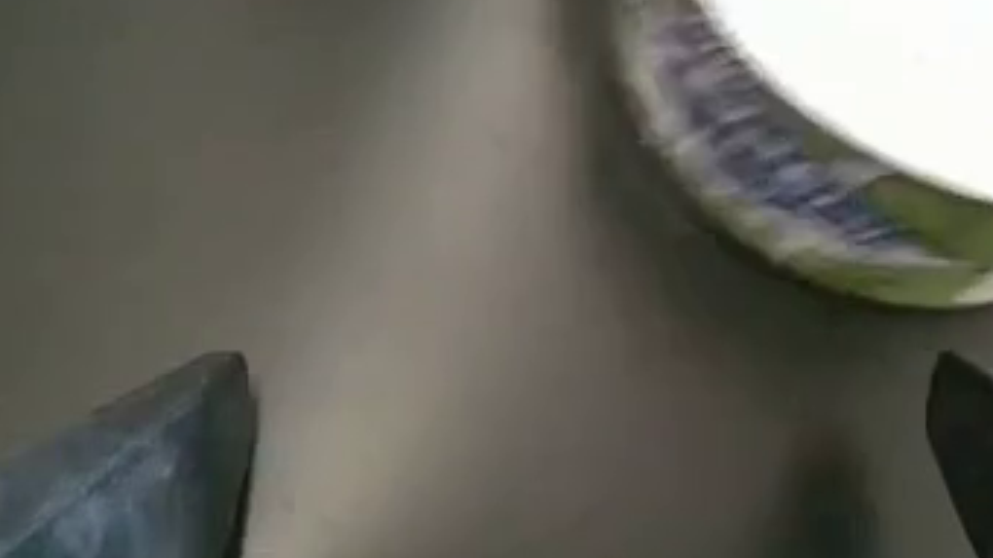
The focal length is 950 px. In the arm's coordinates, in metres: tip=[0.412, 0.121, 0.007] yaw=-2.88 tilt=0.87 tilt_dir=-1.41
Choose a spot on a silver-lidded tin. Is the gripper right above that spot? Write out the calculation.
Silver-lidded tin: pixel (974, 7)
Spot straight below the gripper: (581, 468)
Error right in the picture: about 0.042 m
Error up in the picture: about 0.046 m
Picture right, in the arm's axes = (cos(yaw), sin(yaw)) = (cos(-2.88), sin(-2.88)) = (-0.966, -0.259)
Picture up, in the arm's axes = (-sin(yaw), cos(yaw)) = (0.259, -0.966)
Move = error right * picture right + error up * picture up = 0.042 * (-0.966, -0.259) + 0.046 * (0.259, -0.966) = (-0.029, -0.055) m
Target = tip + move = (0.412, 0.121) + (-0.029, -0.055) = (0.383, 0.066) m
Distance to move = sqrt((-0.029)^2 + (-0.055)^2) = 0.062 m
Lined up (within 0.02 m)? 0.062 >= 0.02, so no
